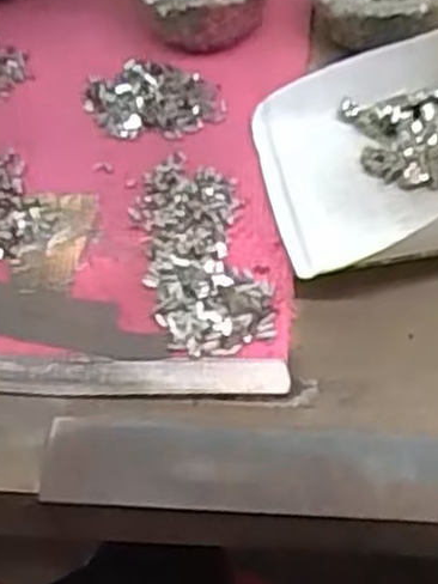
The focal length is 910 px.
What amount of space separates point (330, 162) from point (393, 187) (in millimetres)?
41

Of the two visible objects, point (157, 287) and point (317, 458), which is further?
point (157, 287)

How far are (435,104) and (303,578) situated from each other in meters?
0.58

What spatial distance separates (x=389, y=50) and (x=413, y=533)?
0.976 feet

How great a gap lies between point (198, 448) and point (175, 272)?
108mm

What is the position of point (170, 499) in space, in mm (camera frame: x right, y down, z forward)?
(-25, 107, 465)

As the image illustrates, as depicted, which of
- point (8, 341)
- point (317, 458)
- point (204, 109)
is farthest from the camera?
point (204, 109)

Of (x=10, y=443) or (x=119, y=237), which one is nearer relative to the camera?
(x=10, y=443)

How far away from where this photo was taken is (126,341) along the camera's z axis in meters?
0.51

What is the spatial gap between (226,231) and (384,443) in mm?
160

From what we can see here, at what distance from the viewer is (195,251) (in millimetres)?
539

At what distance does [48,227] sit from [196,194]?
0.296ft

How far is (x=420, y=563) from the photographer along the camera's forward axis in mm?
956

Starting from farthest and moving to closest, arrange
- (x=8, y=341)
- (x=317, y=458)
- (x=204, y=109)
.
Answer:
(x=204, y=109)
(x=8, y=341)
(x=317, y=458)

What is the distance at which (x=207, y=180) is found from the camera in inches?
22.40

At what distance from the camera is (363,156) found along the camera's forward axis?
22.53 inches

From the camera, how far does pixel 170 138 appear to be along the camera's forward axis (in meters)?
0.59

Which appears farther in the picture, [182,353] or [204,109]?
[204,109]

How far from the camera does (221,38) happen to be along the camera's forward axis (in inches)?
24.52

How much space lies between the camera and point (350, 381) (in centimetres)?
50.2

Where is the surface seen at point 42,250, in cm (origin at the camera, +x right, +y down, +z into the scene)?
(-10.3, -2.3, 55.4)

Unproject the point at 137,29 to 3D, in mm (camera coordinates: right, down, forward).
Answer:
(-53, -172, 640)

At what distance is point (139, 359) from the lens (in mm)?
505
